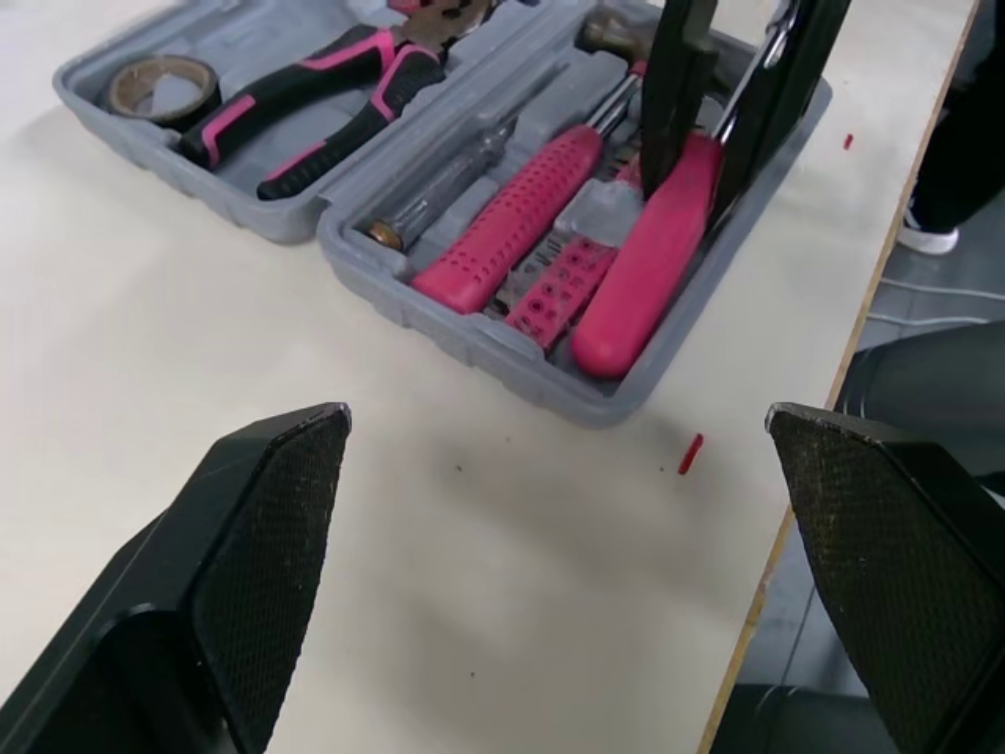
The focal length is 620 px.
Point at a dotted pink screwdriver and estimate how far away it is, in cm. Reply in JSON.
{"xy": [511, 220], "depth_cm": 21.0}
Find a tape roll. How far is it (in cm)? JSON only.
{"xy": [162, 82], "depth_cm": 24.5}
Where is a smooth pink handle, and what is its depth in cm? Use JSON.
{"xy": [652, 253], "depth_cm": 19.7}
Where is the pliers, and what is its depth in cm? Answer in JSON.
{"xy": [286, 90], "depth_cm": 24.0}
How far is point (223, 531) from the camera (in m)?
0.061
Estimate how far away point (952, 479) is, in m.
0.069
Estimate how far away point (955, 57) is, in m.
0.324
